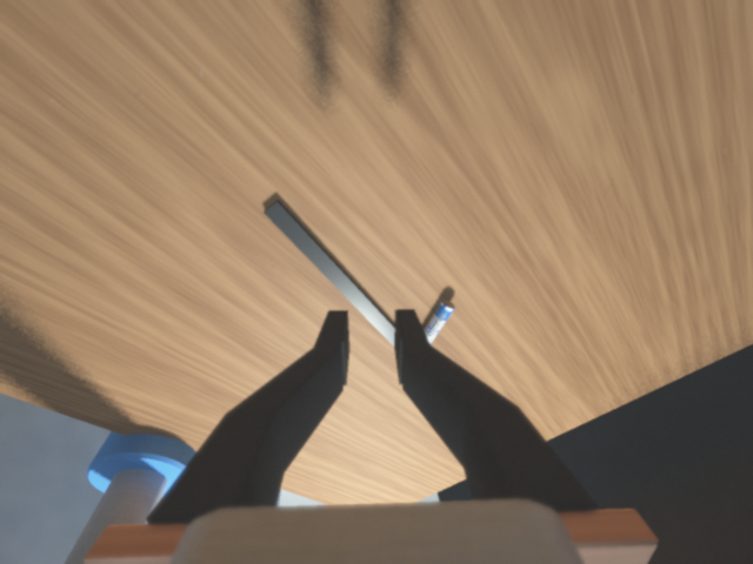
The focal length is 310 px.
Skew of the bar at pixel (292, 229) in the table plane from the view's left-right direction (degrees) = 56
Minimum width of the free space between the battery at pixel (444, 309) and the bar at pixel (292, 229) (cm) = 0.6
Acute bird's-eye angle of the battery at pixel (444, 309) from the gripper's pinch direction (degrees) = 67
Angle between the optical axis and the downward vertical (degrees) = 34
